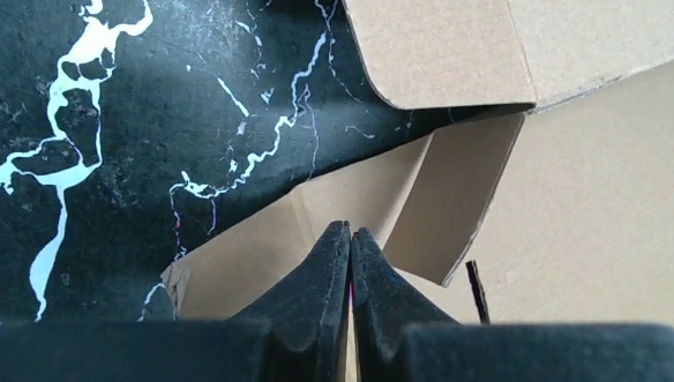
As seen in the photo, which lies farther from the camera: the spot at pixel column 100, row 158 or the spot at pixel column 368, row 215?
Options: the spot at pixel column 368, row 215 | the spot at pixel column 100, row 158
the spot at pixel column 368, row 215
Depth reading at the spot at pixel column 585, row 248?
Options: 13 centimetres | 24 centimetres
24 centimetres
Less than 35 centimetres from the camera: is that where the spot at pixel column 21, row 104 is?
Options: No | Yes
Yes
